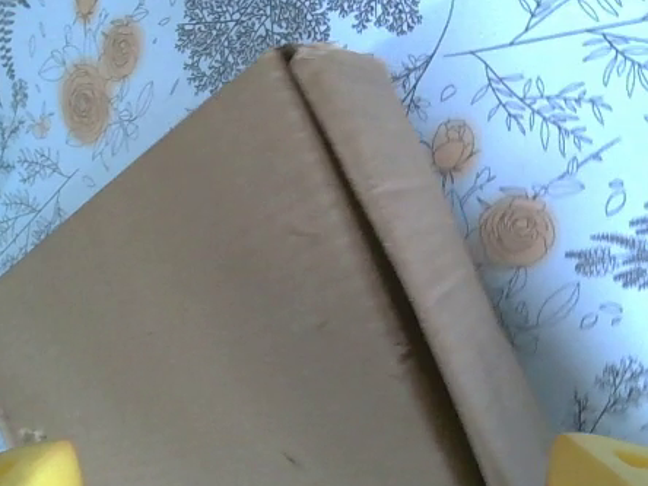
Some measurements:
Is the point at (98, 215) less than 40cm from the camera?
yes
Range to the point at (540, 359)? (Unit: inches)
8in
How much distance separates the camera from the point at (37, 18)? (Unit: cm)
33cm
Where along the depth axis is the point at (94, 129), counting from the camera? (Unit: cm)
32cm
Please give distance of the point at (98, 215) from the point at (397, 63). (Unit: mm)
132mm
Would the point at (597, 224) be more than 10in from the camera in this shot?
no
